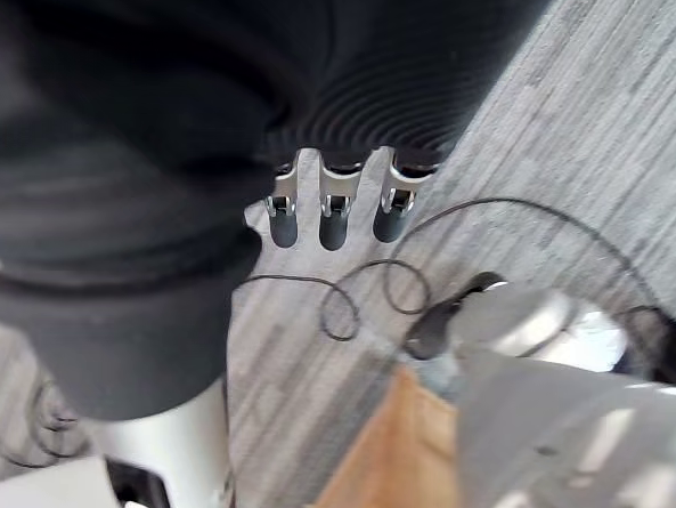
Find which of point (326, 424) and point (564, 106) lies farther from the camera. Point (326, 424)
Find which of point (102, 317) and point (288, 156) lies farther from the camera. Point (288, 156)
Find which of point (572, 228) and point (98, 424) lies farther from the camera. Point (572, 228)
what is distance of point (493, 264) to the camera Around 575 millimeters
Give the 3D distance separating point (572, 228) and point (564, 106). Around 189 millimeters
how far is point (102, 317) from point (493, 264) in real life Around 600 millimeters
